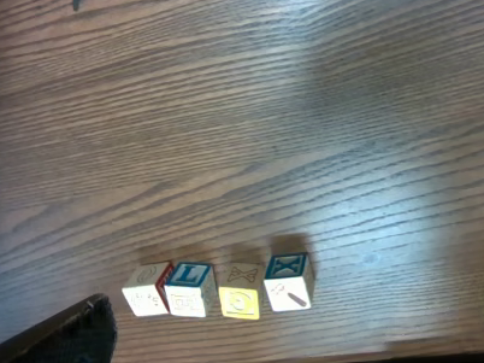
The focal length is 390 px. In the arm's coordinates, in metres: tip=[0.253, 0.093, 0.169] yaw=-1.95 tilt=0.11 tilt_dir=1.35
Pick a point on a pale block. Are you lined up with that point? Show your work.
Pale block: pixel (289, 276)
Going straight down, the gripper lands at: (332, 110)
Gap right in the image ≈ -0.025 m
Gap up in the image ≈ -0.116 m
Image right, in the arm's axes = (cos(yaw), sin(yaw)) = (cos(-1.95), sin(-1.95)) = (-0.370, -0.929)
Image up, in the arm's axes = (-sin(yaw), cos(yaw)) = (0.929, -0.370)
Move = gap right × image right + gap up × image up = -0.025 × (-0.370, -0.929) + (-0.116) × (0.929, -0.370) = (-0.099, 0.066) m
Goal = tip + move = (0.253, 0.093) + (-0.099, 0.066) = (0.154, 0.159) m
Length of the move = √((-0.099)² + 0.066²) = 0.119 m
Lined up (within 0.02 m)? 0.119 ≥ 0.02, so no
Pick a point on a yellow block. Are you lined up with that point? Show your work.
Yellow block: pixel (238, 299)
Going straight down, the gripper lands at: (332, 110)
Gap right in the image ≈ -0.063 m
Gap up in the image ≈ -0.141 m
Image right, in the arm's axes = (cos(yaw), sin(yaw)) = (cos(-1.95), sin(-1.95)) = (-0.370, -0.929)
Image up, in the arm's axes = (-sin(yaw), cos(yaw)) = (0.929, -0.370)
Move = gap right × image right + gap up × image up = -0.063 × (-0.370, -0.929) + (-0.141) × (0.929, -0.370) = (-0.108, 0.111) m
Goal = tip + move = (0.253, 0.093) + (-0.108, 0.111) = (0.145, 0.204) m
Length of the move = √((-0.108)² + 0.111²) = 0.155 m
Lined up (within 0.02 m)? 0.155 ≥ 0.02, so no
